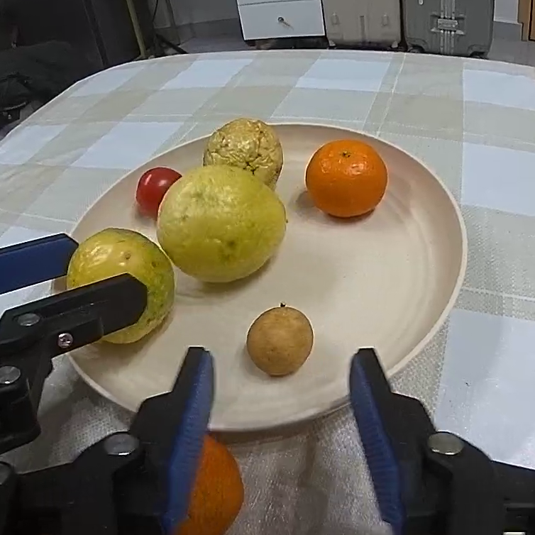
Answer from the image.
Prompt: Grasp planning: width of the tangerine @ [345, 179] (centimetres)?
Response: 4.5 centimetres or so.

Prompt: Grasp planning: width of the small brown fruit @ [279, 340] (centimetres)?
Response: 2.9 centimetres or so.

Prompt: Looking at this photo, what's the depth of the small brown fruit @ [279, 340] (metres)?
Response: Somewhere near 0.169 metres.

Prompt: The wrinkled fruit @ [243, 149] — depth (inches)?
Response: It's about 9.3 inches away.

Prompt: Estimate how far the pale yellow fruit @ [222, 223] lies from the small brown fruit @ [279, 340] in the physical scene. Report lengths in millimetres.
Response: Best guess: 55 millimetres.

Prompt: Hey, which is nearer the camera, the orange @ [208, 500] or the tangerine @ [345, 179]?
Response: The orange is the nearer one.

